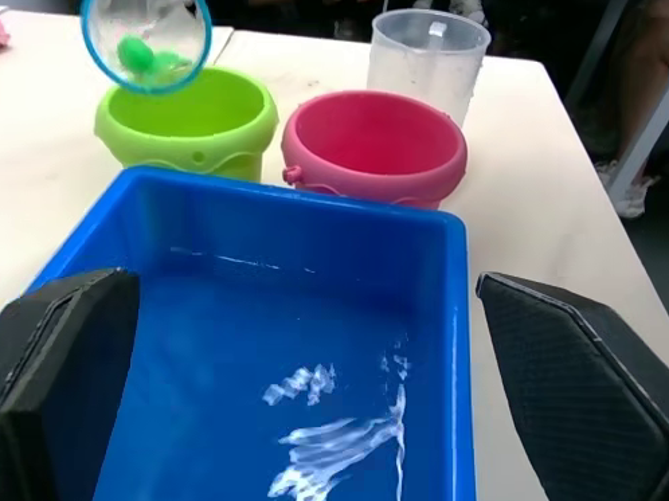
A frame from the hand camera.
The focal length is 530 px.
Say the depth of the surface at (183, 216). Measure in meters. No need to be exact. It's 0.28 m away.
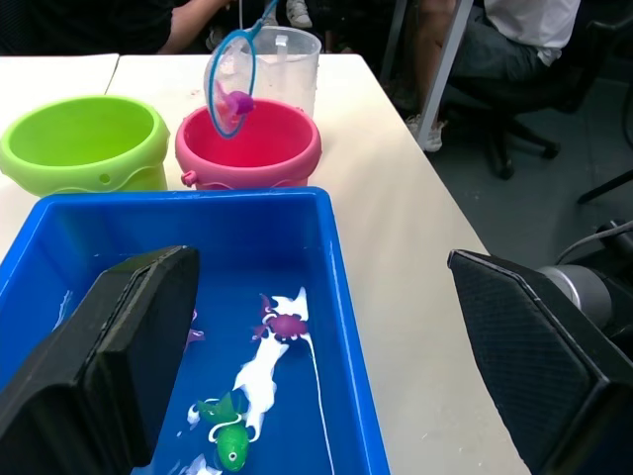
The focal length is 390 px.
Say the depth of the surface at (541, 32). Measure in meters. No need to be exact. It's 1.13 m away.
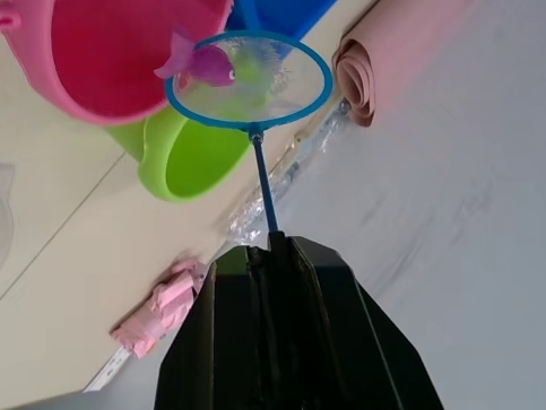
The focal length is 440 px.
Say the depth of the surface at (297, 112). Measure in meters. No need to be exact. It's 0.19 m away.
